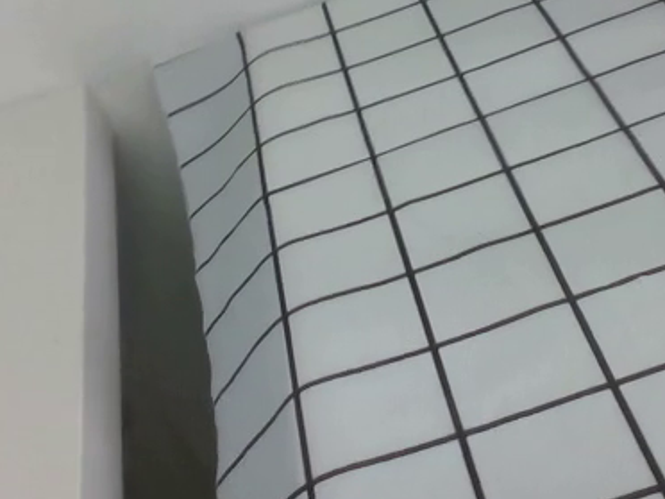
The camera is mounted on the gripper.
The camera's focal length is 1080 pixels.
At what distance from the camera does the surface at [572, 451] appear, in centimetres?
39.0 centimetres.
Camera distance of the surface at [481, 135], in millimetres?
551 millimetres.
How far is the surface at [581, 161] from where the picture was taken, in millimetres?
511 millimetres.
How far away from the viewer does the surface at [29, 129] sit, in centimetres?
68.4 centimetres.
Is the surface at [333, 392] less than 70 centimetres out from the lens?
Yes.
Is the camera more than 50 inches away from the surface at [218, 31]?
No.
